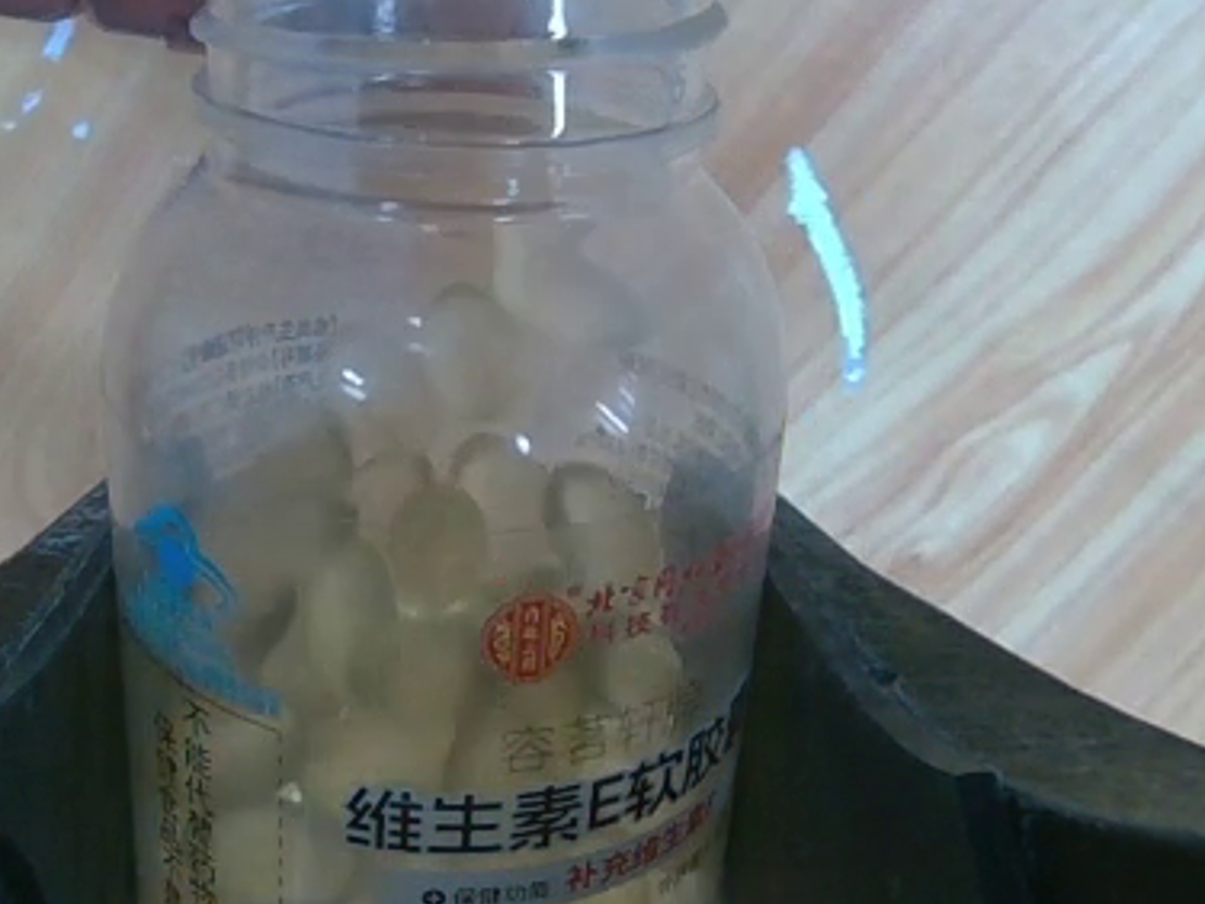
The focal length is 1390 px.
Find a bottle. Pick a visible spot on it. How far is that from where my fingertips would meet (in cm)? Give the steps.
Where the fingertips would meet: at (441, 480), depth ≈ 14.9 cm
Bottle: at (443, 376), depth ≈ 8.2 cm
Ahead = object depth − fingertip depth = 8.2 − 14.9 = -6.7 cm
Right of the fingertips ≈ 0.1 cm
Down from the fingertips ≈ -1.4 cm
Total distance = √(ahead² + right² + down²) = √((-6.7)² + 0.1² + (-1.4)²) = 6.8 cm
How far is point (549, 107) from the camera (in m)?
0.081
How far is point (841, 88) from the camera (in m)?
0.179
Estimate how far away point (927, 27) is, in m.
0.177
